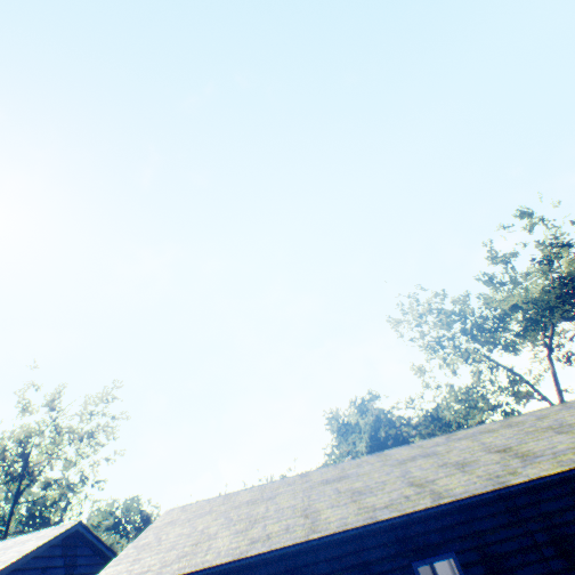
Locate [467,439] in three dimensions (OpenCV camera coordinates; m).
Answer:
(6.21, 5.35, 13.41)

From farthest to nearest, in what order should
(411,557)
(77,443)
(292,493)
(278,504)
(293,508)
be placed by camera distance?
1. (77,443)
2. (292,493)
3. (278,504)
4. (293,508)
5. (411,557)

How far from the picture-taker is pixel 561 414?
13.6 m

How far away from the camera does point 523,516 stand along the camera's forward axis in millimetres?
9297

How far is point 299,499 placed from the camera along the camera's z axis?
1137 cm

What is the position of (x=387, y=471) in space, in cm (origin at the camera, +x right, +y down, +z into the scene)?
(308, 583, 1194)

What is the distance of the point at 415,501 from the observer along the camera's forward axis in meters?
8.88

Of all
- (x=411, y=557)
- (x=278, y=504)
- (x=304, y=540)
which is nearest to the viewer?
(x=304, y=540)

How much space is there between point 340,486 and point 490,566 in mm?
4085

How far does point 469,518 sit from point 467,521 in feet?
0.33

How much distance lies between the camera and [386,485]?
34.8 feet

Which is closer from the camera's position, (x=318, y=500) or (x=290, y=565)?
(x=290, y=565)

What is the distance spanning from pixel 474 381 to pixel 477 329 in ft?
13.8

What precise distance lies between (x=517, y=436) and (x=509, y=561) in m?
4.32

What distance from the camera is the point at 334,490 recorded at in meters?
11.4

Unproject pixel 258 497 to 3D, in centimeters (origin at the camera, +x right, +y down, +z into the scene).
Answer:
(-108, 726, 1270)

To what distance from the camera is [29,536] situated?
11.7 metres

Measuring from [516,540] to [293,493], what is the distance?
606 centimetres

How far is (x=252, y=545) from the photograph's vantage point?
8.61 meters

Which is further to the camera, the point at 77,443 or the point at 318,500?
the point at 77,443

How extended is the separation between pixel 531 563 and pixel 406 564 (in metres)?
2.72

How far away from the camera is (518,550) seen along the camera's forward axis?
894 centimetres

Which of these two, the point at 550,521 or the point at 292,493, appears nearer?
the point at 550,521
